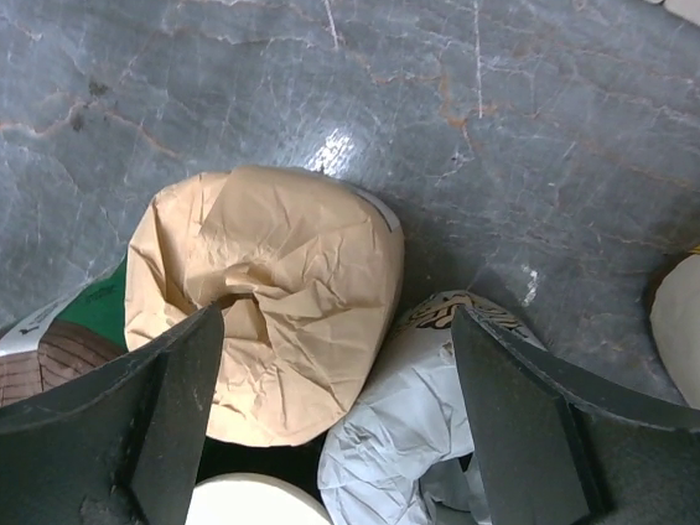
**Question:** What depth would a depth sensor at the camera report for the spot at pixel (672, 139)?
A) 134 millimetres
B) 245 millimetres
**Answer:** B)

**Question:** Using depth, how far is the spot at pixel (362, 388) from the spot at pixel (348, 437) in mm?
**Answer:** 19 millimetres

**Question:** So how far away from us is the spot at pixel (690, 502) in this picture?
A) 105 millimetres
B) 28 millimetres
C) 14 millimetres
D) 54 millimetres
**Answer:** D)

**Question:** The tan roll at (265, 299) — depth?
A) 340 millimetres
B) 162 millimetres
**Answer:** B)

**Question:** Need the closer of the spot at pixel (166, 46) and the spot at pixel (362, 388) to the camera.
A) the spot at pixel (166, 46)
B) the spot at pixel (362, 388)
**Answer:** B)

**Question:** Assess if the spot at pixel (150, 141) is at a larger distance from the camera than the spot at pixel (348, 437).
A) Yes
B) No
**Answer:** A)

